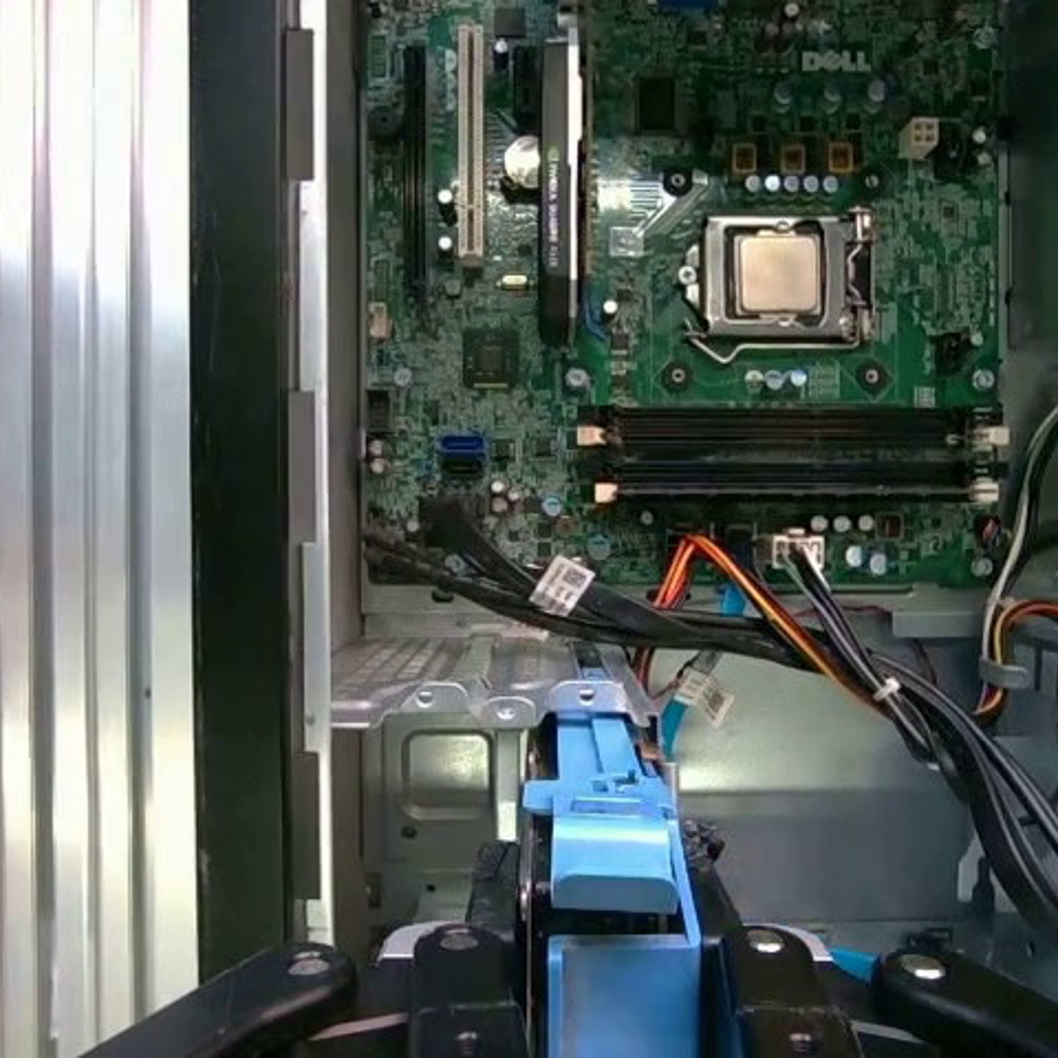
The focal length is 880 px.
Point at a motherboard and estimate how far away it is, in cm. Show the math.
Pixel: (682, 236)
Edges: (369, 295), (999, 295)
Span in the image = 999 - 369 = 630 px
Actual span ≈ 24.3 cm
Depth = focal length × actual span / span in the image = 880 × 24.3 / 630 = 33.9 cm
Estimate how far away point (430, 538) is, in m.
0.313
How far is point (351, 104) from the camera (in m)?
0.322
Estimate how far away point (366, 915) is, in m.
0.339
